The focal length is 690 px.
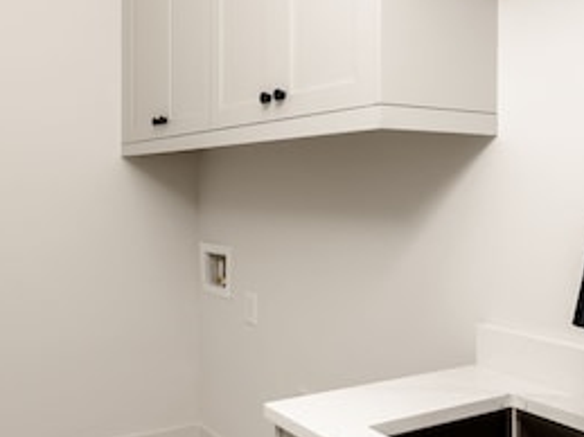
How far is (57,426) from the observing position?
2.58 meters

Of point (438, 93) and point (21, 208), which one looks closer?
point (438, 93)

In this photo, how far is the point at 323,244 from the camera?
2.16 meters

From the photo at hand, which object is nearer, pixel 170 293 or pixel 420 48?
pixel 420 48

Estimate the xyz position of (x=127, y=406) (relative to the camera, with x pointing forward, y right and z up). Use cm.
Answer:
(274, -67, -75)

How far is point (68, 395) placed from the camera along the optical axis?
2.61 meters

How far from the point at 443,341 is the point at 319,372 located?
561mm

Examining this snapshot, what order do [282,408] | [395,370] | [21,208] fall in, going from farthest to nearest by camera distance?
[21,208] → [395,370] → [282,408]

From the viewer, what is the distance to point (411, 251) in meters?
1.83

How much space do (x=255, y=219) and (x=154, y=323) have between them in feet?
2.22

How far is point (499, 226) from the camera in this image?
5.23 ft

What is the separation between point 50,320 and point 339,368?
1152 mm

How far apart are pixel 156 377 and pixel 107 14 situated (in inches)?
58.0

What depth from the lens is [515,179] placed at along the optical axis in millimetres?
1553

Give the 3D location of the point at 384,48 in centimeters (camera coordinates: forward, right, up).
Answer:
(139, 18, 35)

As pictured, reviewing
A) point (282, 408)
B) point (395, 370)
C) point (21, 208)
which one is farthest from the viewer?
point (21, 208)

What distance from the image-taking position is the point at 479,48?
1.54m

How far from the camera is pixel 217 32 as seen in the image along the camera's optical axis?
198 cm

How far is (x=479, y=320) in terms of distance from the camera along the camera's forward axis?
165 cm

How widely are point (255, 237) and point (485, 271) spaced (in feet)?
3.42

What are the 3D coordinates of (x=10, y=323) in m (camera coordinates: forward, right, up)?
(2.47, -1.05, -0.39)

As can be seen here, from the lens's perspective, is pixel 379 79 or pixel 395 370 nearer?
pixel 379 79

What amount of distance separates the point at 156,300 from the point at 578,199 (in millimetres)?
1813
